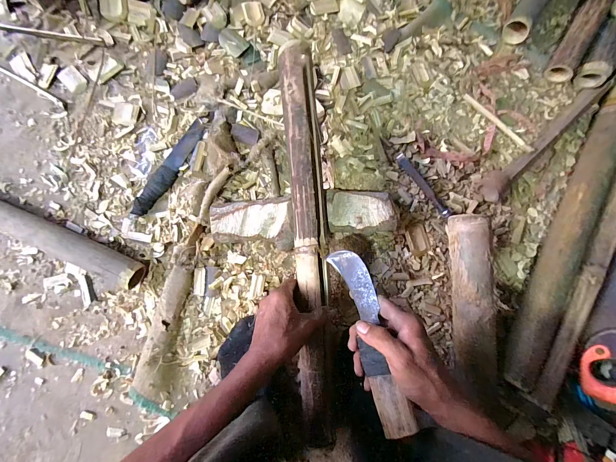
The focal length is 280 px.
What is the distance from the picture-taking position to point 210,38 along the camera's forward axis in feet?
1.891

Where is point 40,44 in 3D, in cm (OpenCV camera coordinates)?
(-53.1, -37.0, 55.8)

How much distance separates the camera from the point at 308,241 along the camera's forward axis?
44.7 centimetres

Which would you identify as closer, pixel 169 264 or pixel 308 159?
pixel 308 159

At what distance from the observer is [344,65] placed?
579 millimetres

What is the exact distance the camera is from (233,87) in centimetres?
56.1

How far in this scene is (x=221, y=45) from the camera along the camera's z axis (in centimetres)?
57.5

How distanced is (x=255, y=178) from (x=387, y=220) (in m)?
0.254

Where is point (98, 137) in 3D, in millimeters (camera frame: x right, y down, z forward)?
(-403, -179, 540)

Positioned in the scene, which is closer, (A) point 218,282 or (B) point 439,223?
(A) point 218,282

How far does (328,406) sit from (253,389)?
17.1 centimetres

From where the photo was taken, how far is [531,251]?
55.5 centimetres

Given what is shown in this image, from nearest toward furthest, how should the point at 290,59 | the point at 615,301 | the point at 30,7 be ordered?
1. the point at 290,59
2. the point at 615,301
3. the point at 30,7

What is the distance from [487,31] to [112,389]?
1030 mm

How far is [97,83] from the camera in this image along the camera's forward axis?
0.554 meters

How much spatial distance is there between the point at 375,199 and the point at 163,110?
447 millimetres

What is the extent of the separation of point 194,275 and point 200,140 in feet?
0.859

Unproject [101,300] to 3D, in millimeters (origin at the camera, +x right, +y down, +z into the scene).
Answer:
(-367, 124, 499)

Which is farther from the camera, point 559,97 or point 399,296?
point 559,97

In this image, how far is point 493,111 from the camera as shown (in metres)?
0.576

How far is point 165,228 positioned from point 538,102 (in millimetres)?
809

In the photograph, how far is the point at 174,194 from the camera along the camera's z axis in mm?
532

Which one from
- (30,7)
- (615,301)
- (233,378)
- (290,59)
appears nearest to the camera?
(233,378)
